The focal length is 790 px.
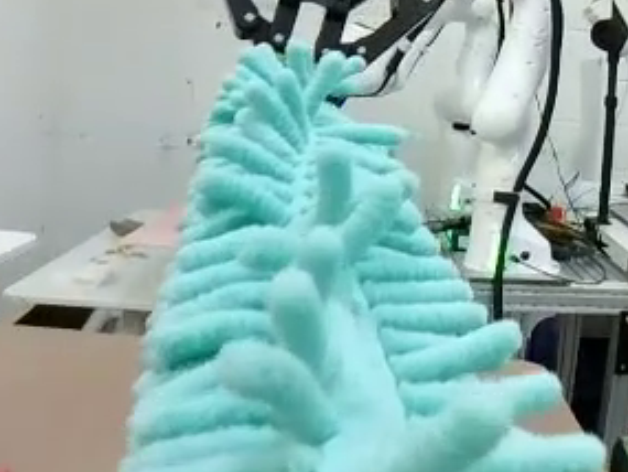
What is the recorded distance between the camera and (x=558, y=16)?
1512mm

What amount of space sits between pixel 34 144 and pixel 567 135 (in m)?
2.14

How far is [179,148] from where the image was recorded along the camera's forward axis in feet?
10.77

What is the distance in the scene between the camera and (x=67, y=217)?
334.3 centimetres

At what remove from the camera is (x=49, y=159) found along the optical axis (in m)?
3.30

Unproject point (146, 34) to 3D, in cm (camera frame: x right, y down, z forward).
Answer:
(-70.3, -84.4, 321.0)

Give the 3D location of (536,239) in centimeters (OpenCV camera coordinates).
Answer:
(47.8, 0.6, 166.2)

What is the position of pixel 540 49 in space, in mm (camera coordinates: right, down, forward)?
(457, -380, 1537)

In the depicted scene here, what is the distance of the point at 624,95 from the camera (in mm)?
3205

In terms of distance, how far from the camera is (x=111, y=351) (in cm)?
75.0

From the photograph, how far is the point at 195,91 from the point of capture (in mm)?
3249

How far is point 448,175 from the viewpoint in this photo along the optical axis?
280.3 centimetres

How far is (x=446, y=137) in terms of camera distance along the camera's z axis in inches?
110.48
